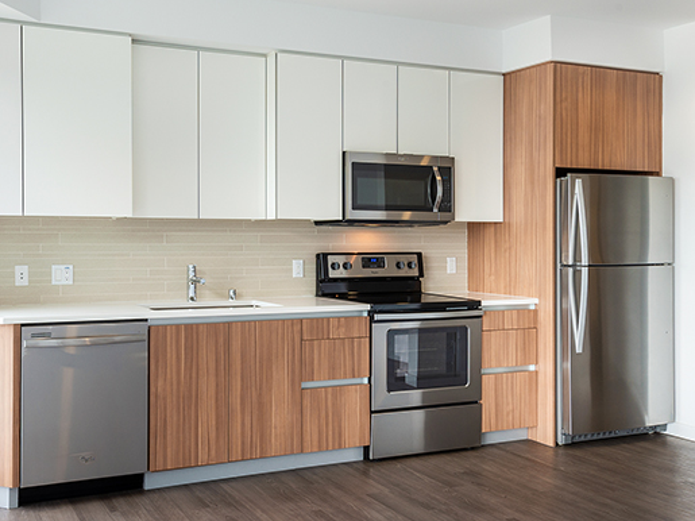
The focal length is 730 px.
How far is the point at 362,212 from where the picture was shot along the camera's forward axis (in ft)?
14.5

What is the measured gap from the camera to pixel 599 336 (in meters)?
4.78

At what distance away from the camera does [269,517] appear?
3261mm

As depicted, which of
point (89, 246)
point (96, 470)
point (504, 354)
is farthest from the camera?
point (504, 354)

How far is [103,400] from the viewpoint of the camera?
3.32 m

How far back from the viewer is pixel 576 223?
4672 millimetres

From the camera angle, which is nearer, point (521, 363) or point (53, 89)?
point (53, 89)

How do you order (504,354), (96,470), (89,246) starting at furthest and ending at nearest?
(504,354)
(89,246)
(96,470)

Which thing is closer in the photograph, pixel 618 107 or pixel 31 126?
pixel 31 126

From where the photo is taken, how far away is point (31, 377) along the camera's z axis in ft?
10.3

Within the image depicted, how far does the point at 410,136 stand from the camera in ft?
15.2

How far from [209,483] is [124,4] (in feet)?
8.21

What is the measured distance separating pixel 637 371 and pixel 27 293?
3.71 m

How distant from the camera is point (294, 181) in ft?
13.8

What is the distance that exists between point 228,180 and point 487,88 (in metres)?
1.86

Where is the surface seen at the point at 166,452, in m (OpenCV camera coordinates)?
(-0.90, 0.95, 3.50)

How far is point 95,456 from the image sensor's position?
10.9ft

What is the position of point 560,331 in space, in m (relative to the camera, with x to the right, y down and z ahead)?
(1.24, 0.43, 4.69)

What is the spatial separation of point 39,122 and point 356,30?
194cm

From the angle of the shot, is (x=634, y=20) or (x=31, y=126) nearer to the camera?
(x=31, y=126)

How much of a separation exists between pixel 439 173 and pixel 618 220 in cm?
112

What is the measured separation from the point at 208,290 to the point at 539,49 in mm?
2465

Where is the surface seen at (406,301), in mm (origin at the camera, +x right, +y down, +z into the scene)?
(328, 247, 4460)
